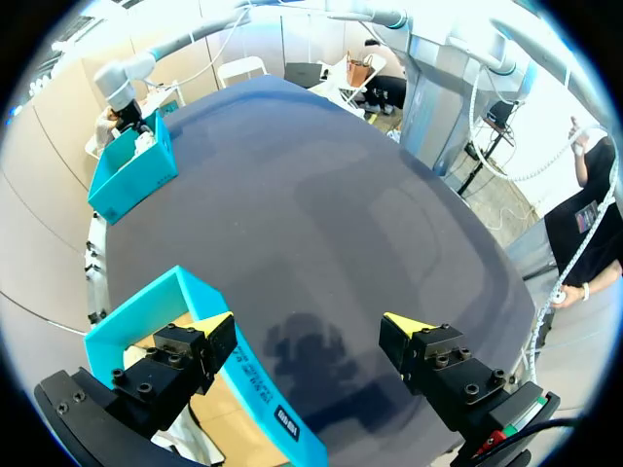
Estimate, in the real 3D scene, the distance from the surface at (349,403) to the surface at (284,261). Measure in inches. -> 11.6 inches
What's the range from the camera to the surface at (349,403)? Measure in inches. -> 10.4 inches
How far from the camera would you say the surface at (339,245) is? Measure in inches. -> 16.0 inches
